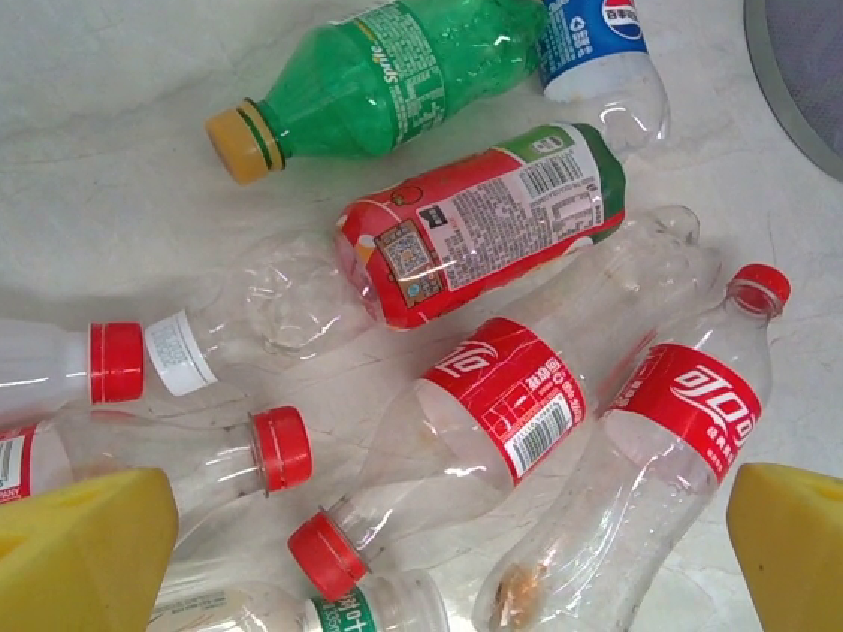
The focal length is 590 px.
<question>Give the fingertip-relative position of the blue-labelled bottle seen at x=589, y=21, gripper frame. In cm, please. Just the number. Count right and down and forward as positive.</question>
<answer>(7.1, -5.9, 24.5)</answer>
<question>Is the green bottle seen at x=410, y=57 leftward or rightward of the gripper?</question>
<answer>left</answer>
<question>To grab the red-and-green-labelled bottle seen at x=485, y=221, do I steer left or right?</question>
<answer>right</answer>
<question>camera to the red-and-green-labelled bottle seen at x=485, y=221 distance pls
In cm, please. Just the number.</question>
<answer>23.6</answer>
<question>On the wrist camera, does the arm need to shift up or down to be pointed dead at the green bottle seen at x=410, y=57?</question>
<answer>up</answer>
<question>How far is the green bottle seen at x=410, y=57 in front of your fingers, counting only the gripper's forward direction, in cm? Just the number.</question>
<answer>18.7</answer>
